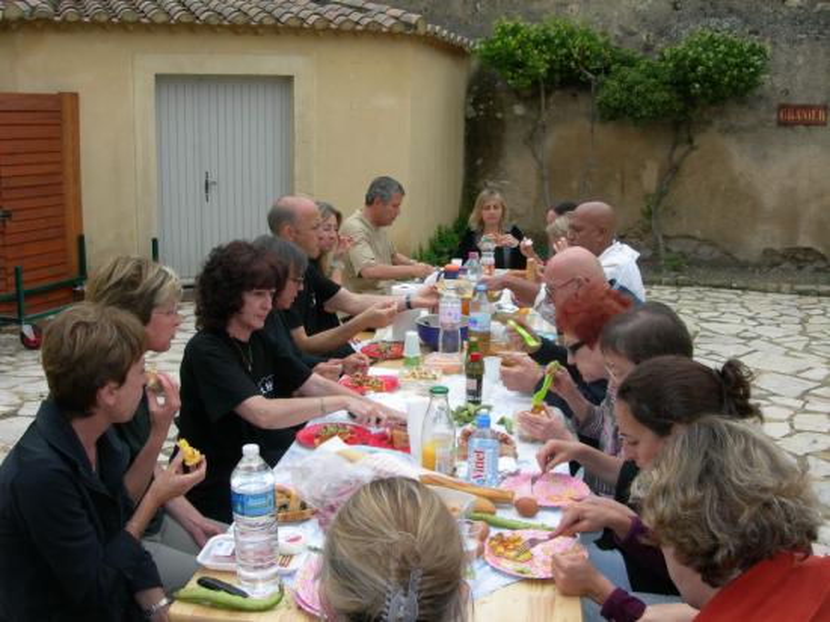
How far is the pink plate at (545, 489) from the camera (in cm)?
330.5
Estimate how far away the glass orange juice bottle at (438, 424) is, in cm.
337.7
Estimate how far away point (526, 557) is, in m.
2.809
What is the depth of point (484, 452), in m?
3.307
